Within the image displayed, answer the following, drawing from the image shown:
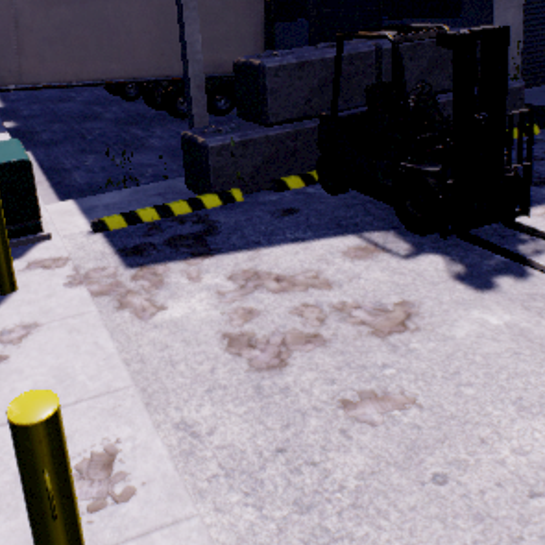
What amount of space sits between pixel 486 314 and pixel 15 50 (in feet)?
44.9

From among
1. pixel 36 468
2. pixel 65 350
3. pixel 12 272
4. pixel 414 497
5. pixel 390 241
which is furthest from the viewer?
pixel 390 241

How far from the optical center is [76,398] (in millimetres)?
4372

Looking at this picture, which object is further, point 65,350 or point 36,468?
point 65,350

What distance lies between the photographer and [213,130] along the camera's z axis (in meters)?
8.69

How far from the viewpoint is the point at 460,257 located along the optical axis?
663 centimetres

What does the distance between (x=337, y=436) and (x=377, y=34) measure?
470 centimetres

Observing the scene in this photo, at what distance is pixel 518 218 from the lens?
7.50 m

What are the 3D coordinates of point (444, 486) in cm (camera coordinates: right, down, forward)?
(91, 117, 396)

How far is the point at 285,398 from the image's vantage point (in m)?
4.64

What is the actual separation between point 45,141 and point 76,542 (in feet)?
46.0

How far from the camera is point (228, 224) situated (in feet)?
25.2

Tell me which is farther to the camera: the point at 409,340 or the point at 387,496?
the point at 409,340

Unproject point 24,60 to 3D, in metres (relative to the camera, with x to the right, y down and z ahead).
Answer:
(-6.71, -5.73, 14.46)

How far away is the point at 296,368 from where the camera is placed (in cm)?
495

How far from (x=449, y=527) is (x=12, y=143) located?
648 cm

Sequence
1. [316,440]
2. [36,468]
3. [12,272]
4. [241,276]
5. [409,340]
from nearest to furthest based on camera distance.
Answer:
[36,468] → [316,440] → [409,340] → [12,272] → [241,276]

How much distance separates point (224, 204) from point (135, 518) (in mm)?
5407

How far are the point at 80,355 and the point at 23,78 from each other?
1256 centimetres

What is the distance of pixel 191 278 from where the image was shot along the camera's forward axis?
20.9 feet

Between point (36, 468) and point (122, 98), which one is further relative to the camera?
point (122, 98)

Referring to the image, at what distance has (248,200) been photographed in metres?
8.49

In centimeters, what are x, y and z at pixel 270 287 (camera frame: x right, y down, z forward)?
(-7, 11, 615)
